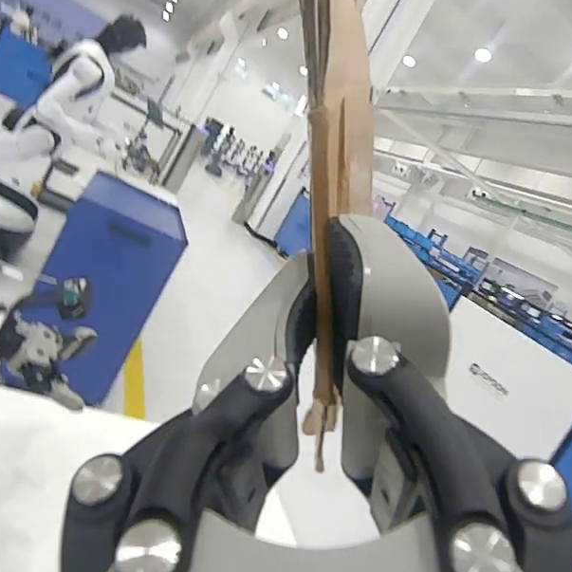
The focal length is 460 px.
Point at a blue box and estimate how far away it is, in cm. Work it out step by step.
Location: (126, 239)
Edges: (47, 260), (149, 313)
Size in pixels = √((149 − 47)² + (313 − 260)²) = 115 px
Actual size ≈ 40.1 cm
Distance = focal length × actual size ÷ size in pixels = 460 × 40.1 ÷ 115 = 160.4 cm
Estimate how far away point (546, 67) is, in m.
5.368
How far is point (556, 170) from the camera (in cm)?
534.6
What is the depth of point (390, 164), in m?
7.522
